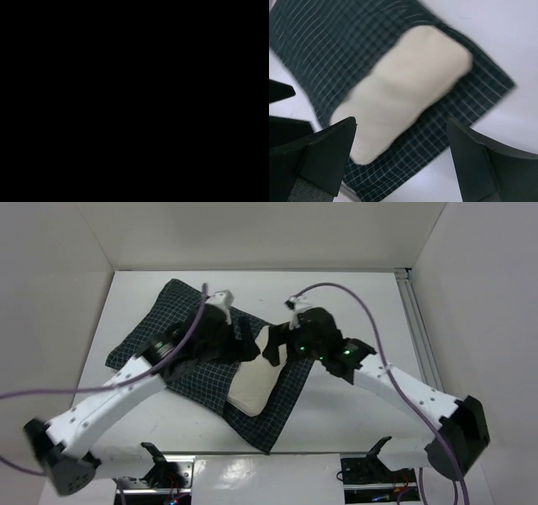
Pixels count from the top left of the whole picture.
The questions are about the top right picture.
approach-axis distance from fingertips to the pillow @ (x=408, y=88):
10.8 centimetres
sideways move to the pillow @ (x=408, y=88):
right by 0.6 centimetres
